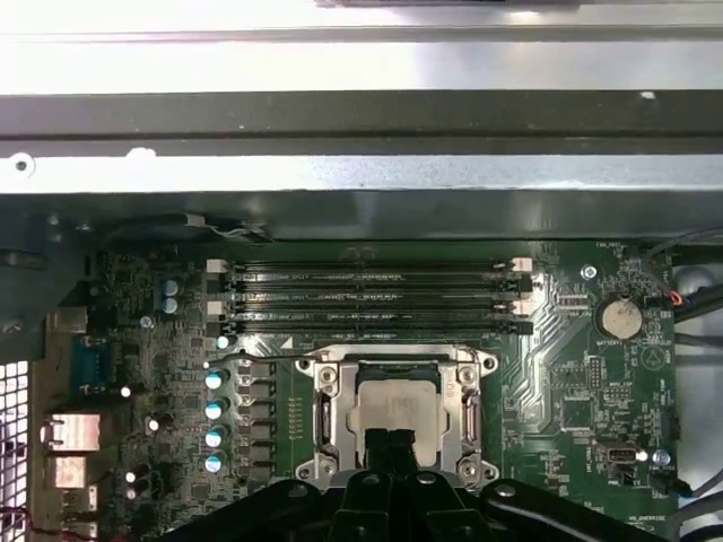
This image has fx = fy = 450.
For the log: distance between the coin battery @ (620, 318) and the cpu @ (399, 404)? -> ~0.119 metres
Could a parallel gripper set to 0.04 metres close around the coin battery @ (620, 318)? -> yes
